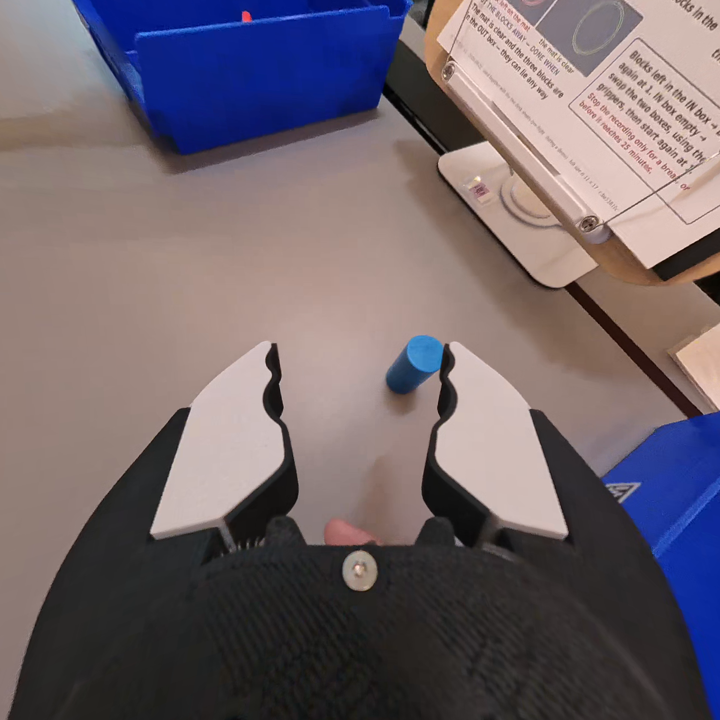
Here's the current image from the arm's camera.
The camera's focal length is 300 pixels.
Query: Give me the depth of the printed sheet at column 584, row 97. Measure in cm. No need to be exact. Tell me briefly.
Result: Looking through the camera, the printed sheet at column 584, row 97 is about 23cm away.
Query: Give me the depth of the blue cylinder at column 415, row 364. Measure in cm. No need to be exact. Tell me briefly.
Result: Looking through the camera, the blue cylinder at column 415, row 364 is about 21cm away.
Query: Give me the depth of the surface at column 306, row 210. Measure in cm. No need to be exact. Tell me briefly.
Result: Looking through the camera, the surface at column 306, row 210 is about 33cm away.
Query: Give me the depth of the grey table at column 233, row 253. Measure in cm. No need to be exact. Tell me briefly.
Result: Looking through the camera, the grey table at column 233, row 253 is about 29cm away.
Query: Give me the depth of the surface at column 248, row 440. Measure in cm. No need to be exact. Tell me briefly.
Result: Looking through the camera, the surface at column 248, row 440 is about 8cm away.
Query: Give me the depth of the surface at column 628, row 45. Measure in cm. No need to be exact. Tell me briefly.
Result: Looking through the camera, the surface at column 628, row 45 is about 21cm away.
